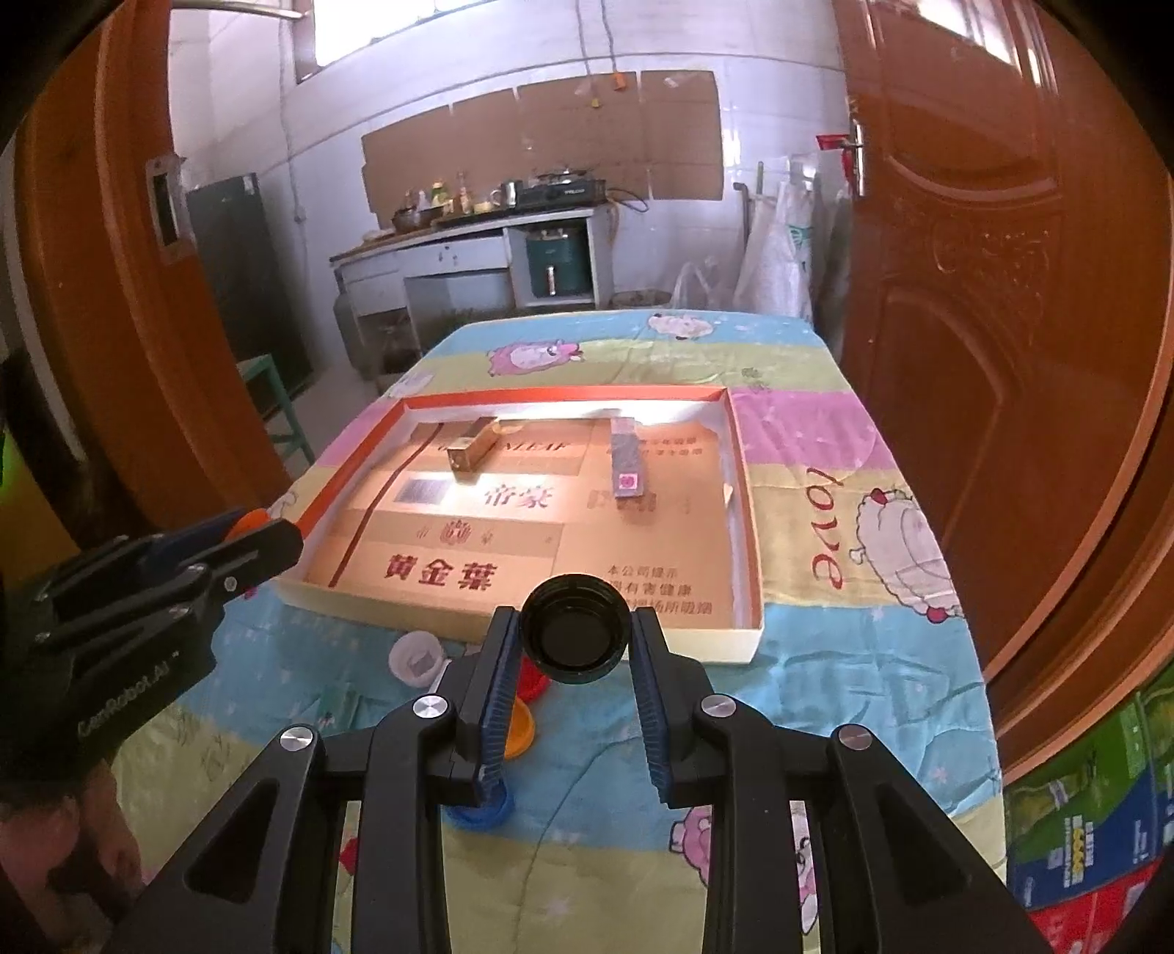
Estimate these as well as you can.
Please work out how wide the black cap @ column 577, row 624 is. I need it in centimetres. 3.1 centimetres
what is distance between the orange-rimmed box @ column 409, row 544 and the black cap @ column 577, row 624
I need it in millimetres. 200 millimetres
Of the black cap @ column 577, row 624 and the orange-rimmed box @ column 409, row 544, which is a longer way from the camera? the orange-rimmed box
